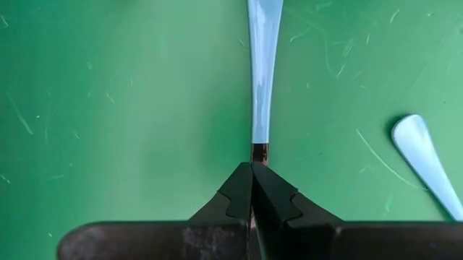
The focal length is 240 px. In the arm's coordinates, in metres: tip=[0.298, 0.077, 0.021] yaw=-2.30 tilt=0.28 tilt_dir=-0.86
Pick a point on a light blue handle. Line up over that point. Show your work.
Light blue handle: pixel (265, 20)
Going straight down, the gripper lands at: (250, 164)
Offset right in the picture: about 0.007 m
Offset up in the picture: about 0.076 m
Picture right, in the arm's axes = (cos(yaw), sin(yaw)) = (cos(-2.30), sin(-2.30)) = (-0.666, -0.746)
Picture up, in the arm's axes = (-sin(yaw), cos(yaw)) = (0.746, -0.666)
Move = offset right * picture right + offset up * picture up = 0.007 * (-0.666, -0.746) + 0.076 * (0.746, -0.666) = (0.052, -0.056) m
Goal = tip + move = (0.298, 0.077) + (0.052, -0.056) = (0.350, 0.021) m
Length of the move = sqrt(0.052^2 + (-0.056)^2) = 0.076 m
Lined up before the move (within 0.02 m)? 0.076 >= 0.02, so no
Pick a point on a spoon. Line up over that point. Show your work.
Spoon: pixel (410, 132)
Going straight down, the gripper lands at: (250, 164)
Offset right in the picture: about 0.089 m
Offset up in the picture: about 0.018 m
Picture right, in the arm's axes = (cos(yaw), sin(yaw)) = (cos(-2.30), sin(-2.30)) = (-0.666, -0.746)
Picture up, in the arm's axes = (-sin(yaw), cos(yaw)) = (0.746, -0.666)
Move = offset right * picture right + offset up * picture up = 0.089 * (-0.666, -0.746) + 0.018 * (0.746, -0.666) = (-0.046, -0.078) m
Goal = tip + move = (0.298, 0.077) + (-0.046, -0.078) = (0.252, -0.001) m
Length of the move = sqrt((-0.046)^2 + (-0.078)^2) = 0.091 m
Lined up before the move (within 0.02 m)? 0.091 >= 0.02, so no
